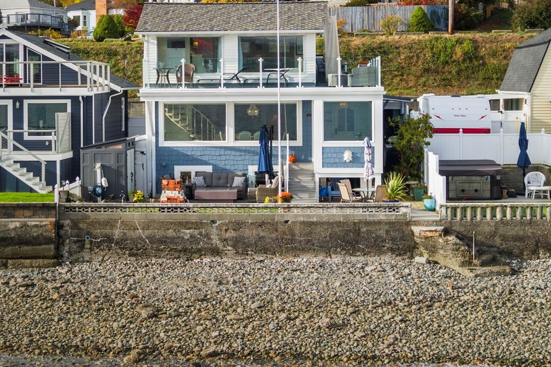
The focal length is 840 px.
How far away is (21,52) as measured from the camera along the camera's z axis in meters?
27.0

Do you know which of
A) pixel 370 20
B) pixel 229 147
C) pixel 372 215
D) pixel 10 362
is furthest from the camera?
pixel 370 20

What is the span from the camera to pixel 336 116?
2451 cm

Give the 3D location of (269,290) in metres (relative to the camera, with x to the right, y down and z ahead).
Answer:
(-0.12, 2.36, 18.71)

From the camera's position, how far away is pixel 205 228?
21.1 meters

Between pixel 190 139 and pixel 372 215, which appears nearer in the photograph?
pixel 372 215

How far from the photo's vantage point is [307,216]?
20.9m

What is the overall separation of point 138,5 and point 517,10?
2251cm

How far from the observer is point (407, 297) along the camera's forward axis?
17998 mm

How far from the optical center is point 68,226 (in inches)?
837

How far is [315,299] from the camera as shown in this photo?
18060 millimetres

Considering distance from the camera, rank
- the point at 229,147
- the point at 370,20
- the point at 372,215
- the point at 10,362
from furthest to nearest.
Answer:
the point at 370,20 → the point at 229,147 → the point at 372,215 → the point at 10,362

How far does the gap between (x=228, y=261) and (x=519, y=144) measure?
32.2 ft

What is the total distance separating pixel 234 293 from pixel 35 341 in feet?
14.0

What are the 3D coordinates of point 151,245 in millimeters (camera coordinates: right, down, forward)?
(-3088, 1528, 21190)

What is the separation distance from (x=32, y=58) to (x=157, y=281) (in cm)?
1111

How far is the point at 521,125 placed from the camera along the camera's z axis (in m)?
24.9

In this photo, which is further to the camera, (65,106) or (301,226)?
(65,106)

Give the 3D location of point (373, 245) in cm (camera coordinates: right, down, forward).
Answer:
(243, 153, 2082)

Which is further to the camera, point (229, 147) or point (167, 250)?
point (229, 147)

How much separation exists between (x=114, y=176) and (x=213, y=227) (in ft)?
13.7

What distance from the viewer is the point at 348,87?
2441cm

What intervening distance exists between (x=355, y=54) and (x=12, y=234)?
85.9 ft
